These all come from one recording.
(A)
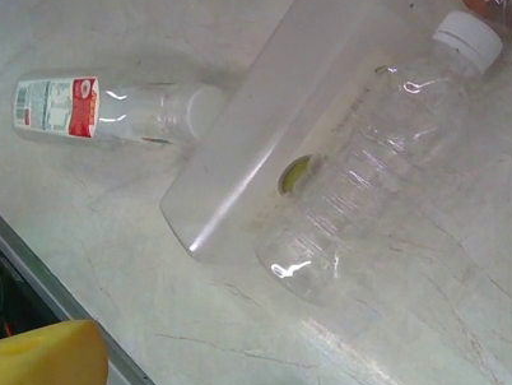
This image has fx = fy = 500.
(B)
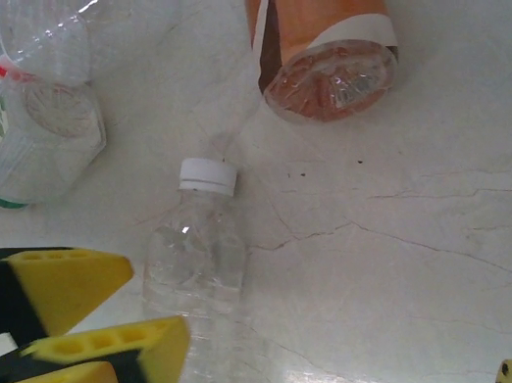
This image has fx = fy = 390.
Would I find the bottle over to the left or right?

Left.

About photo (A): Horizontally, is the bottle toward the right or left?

Right.

